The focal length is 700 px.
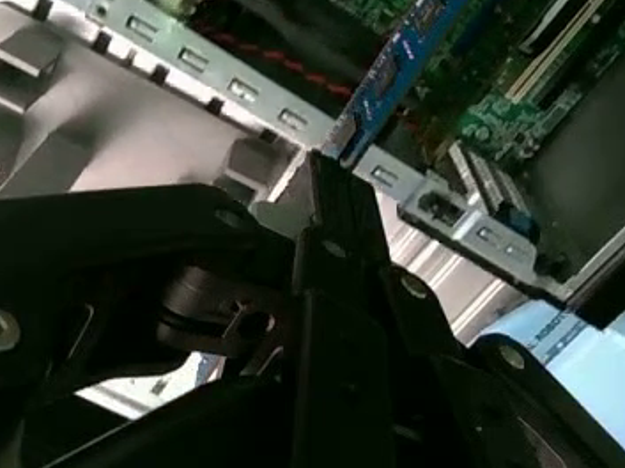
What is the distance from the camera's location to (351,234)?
136mm

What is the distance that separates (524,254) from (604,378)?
270mm

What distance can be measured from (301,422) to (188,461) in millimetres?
13

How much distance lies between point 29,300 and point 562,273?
0.29m

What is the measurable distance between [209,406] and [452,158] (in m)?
0.35

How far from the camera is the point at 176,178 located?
0.47m

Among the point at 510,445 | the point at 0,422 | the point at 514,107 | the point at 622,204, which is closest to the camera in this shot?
the point at 0,422

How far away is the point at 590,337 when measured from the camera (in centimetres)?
49.8

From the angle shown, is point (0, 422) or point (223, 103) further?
point (223, 103)

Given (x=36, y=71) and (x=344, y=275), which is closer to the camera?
(x=344, y=275)

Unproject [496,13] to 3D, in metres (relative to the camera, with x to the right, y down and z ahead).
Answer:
(0.098, -0.118, 0.383)

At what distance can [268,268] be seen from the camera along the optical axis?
119 mm

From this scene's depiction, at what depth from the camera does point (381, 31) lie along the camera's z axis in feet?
1.35

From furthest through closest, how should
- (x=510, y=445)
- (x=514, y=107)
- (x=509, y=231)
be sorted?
(x=514, y=107) → (x=509, y=231) → (x=510, y=445)

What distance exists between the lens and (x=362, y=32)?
343 millimetres

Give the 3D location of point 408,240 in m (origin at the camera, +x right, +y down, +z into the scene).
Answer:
(0.067, 0.005, 0.499)

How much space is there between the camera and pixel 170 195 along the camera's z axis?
0.11 meters

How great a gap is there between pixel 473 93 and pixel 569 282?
0.367ft

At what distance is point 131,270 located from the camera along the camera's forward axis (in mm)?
100

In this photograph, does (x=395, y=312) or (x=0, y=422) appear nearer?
(x=0, y=422)

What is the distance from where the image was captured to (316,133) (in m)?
0.28

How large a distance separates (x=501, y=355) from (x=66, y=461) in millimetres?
79

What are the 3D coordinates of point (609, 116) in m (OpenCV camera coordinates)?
(0.163, -0.064, 0.393)
